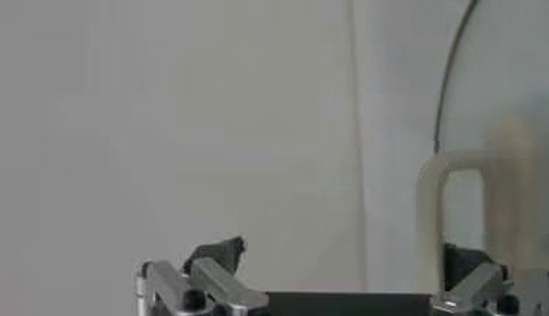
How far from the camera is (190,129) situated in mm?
600

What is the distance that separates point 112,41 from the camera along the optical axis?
59.5 cm

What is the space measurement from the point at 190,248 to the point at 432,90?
375mm

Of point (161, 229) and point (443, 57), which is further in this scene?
point (161, 229)

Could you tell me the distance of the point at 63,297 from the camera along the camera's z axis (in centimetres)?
60.5

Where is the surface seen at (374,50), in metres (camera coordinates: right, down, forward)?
(0.107, -0.115, 0.495)

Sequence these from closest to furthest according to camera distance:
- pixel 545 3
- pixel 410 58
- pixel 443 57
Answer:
pixel 545 3 < pixel 443 57 < pixel 410 58

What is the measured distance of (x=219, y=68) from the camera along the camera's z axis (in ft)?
1.96

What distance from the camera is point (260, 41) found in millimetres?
597

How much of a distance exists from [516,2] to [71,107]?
1.709ft

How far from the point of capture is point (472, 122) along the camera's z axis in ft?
0.94

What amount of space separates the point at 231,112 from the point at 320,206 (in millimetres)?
163

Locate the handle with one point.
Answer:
(470, 203)

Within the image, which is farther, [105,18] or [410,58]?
[105,18]

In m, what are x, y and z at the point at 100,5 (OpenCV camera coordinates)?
(-0.212, -0.187, 0.594)

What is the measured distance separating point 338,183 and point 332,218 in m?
0.04

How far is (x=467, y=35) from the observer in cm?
27.9

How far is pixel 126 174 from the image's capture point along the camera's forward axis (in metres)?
0.60
